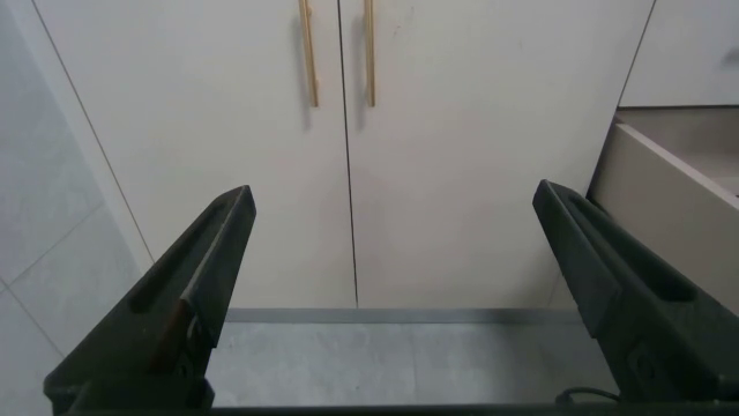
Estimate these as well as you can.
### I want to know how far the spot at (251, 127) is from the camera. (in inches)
23.3 in.

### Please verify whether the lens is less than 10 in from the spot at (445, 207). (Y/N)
N.

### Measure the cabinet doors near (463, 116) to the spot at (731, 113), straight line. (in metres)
Close to 0.427 m.

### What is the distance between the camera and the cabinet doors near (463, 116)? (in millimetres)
I'd say 579 mm.

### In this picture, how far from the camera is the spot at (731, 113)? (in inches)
About 23.0 in from the camera.

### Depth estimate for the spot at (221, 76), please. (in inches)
21.4 in or so.

